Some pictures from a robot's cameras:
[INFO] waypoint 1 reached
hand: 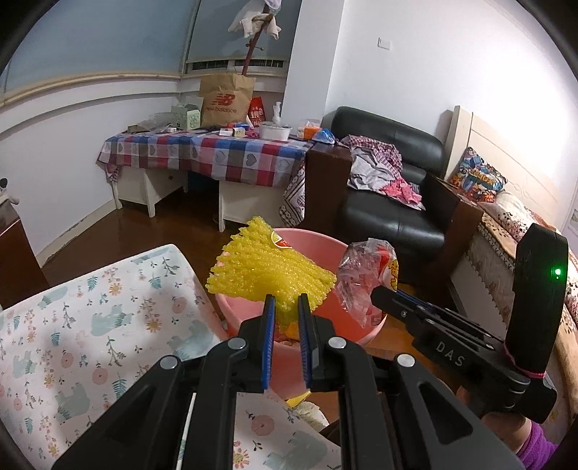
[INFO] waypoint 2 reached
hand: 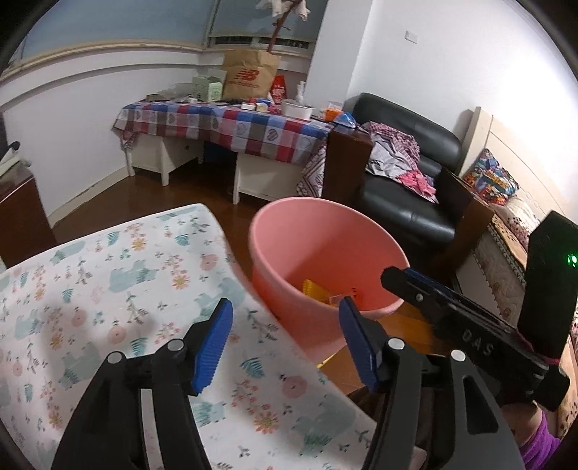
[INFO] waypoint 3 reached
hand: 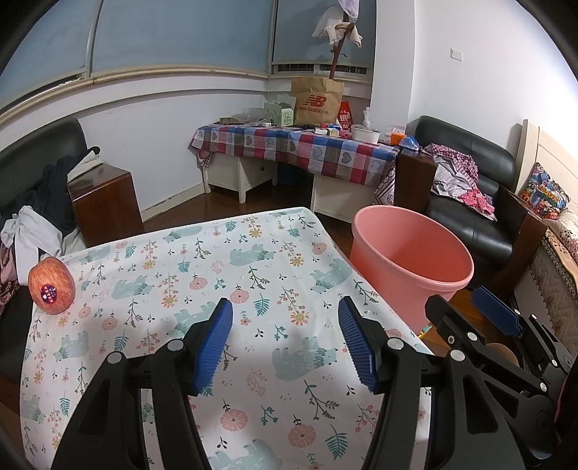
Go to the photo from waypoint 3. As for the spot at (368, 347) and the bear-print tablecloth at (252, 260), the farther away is the bear-print tablecloth at (252, 260).
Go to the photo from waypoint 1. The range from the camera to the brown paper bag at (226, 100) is 1084 mm.
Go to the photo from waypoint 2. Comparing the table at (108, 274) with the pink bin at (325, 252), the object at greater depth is the pink bin.
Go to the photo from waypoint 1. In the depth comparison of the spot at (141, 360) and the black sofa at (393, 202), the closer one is the spot at (141, 360).
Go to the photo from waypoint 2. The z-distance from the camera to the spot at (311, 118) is 1078 mm.
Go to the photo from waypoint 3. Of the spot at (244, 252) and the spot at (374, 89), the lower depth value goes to the spot at (244, 252).
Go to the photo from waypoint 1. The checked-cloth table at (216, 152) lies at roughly 922 mm from the camera.
